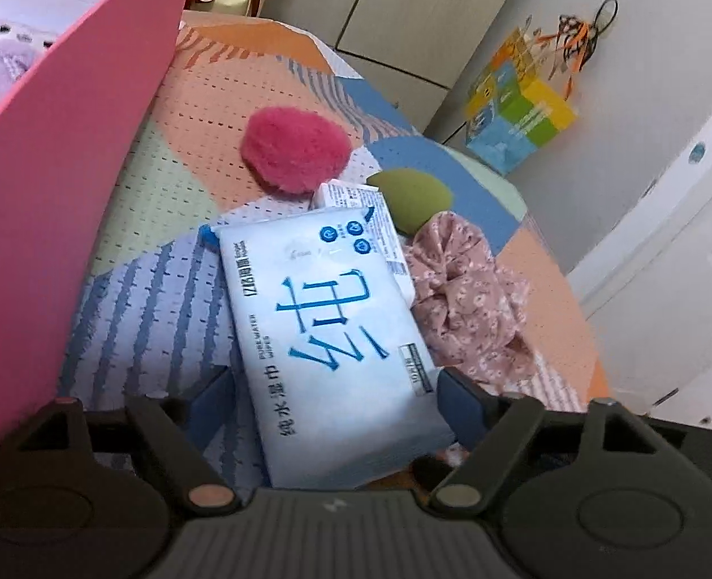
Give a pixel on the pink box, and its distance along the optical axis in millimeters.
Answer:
(16, 242), 68 millimeters

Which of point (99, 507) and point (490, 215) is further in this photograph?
point (490, 215)

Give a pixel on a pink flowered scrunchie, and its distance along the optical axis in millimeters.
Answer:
(469,305), 200 millimeters

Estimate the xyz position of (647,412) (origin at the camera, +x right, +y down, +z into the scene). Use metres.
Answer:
(1.101, 0.468, 1.261)

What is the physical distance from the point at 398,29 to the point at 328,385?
3.229 feet

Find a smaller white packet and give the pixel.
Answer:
[356, 197]

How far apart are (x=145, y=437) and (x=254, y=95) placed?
25.0cm

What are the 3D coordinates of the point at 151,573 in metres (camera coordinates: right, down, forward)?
(-0.027, 0.039, 0.042)

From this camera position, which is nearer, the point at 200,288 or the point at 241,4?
the point at 200,288

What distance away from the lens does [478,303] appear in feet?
0.65

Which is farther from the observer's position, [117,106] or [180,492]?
[117,106]

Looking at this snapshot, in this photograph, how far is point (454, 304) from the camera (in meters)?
0.20

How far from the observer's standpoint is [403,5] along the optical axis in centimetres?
82.3

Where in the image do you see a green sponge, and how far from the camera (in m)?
(413, 194), 0.248 m

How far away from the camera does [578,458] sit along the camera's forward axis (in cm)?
6.7

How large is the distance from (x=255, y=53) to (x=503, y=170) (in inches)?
22.54

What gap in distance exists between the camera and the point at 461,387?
129mm

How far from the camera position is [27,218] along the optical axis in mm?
72

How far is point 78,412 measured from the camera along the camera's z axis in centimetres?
8.1

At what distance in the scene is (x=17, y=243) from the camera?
0.07 meters

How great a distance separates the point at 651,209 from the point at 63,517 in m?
0.73

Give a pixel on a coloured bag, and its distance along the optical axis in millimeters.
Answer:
(520, 107), 635 millimeters

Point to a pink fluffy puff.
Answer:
(296, 150)
